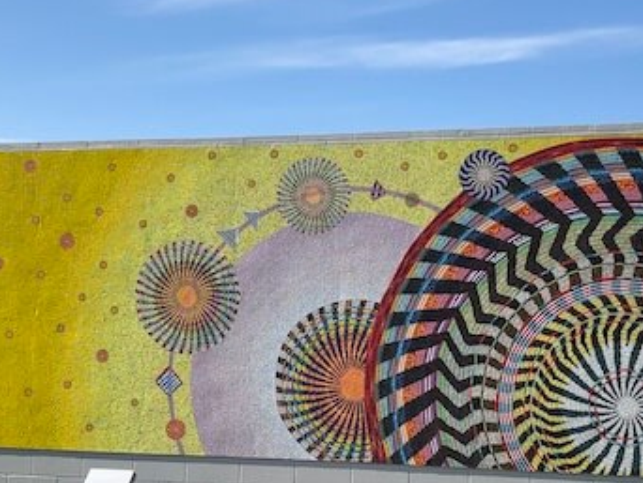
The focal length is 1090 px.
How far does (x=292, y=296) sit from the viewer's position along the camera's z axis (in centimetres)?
769

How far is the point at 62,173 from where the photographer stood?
829 cm

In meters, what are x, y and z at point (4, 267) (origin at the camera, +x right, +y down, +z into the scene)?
(-2.44, 0.20, 8.40)

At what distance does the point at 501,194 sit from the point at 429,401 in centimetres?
148

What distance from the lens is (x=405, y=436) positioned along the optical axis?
740 cm

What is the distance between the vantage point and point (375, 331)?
7488 mm

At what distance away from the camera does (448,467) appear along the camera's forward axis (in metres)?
7.33

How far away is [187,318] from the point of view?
25.9ft

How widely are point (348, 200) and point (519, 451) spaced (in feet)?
6.83

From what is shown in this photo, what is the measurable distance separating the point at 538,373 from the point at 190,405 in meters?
2.51

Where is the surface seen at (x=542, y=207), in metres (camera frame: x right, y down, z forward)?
(1.47, -0.23, 7.22)

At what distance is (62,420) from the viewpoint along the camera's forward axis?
817 centimetres

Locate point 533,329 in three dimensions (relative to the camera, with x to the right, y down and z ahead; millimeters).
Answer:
(1412, 590, 7212)

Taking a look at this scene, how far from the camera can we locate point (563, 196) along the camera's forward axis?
718 centimetres

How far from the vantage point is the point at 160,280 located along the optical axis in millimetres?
7994

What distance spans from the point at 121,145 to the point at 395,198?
7.07 ft

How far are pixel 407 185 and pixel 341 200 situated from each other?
483mm

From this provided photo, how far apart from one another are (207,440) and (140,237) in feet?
5.17
